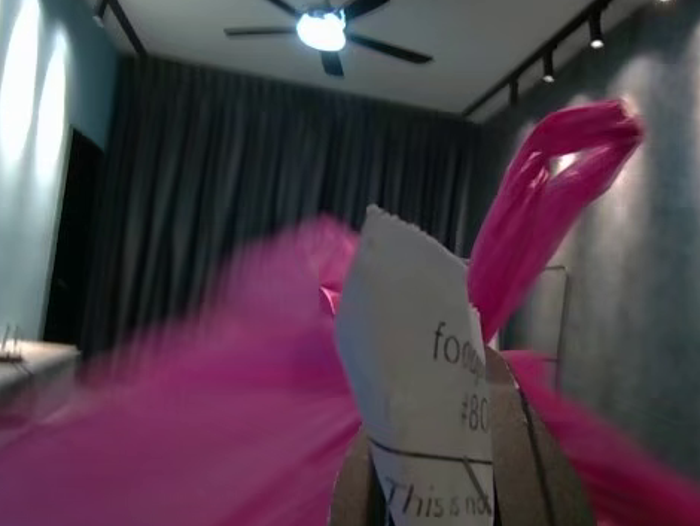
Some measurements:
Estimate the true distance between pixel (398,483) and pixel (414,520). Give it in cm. 0.4 cm
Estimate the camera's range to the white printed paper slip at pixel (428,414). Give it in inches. 2.6 in
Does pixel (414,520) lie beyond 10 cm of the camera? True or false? false
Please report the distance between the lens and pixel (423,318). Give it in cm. 6.5 cm
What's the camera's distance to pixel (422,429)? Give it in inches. 2.5 in
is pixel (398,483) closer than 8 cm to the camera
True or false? true
